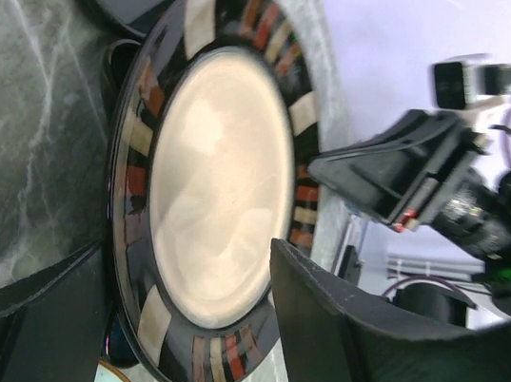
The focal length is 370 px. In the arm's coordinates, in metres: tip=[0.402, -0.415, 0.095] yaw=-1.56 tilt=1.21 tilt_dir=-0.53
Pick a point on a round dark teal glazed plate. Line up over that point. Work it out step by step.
Round dark teal glazed plate: pixel (198, 353)
Going straight down, the gripper lands at: (150, 241)
Error right in the picture ≈ 0.043 m
Error up in the picture ≈ -0.062 m
Picture right, in the arm's axes = (cos(yaw), sin(yaw)) = (cos(-1.56), sin(-1.56)) = (0.011, -1.000)
Picture up, in the arm's axes = (-sin(yaw), cos(yaw)) = (1.000, 0.011)
Move = error right · picture right + error up · picture up = 0.043 · (0.011, -1.000) + (-0.062) · (1.000, 0.011) = (-0.062, -0.044) m
New position = tip + move = (0.402, -0.415) + (-0.062, -0.044) = (0.340, -0.459) m
Length of the move = √((-0.062)² + (-0.044)²) = 0.076 m
Lined up already (within 0.02 m)? 0.076 ≥ 0.02, so no
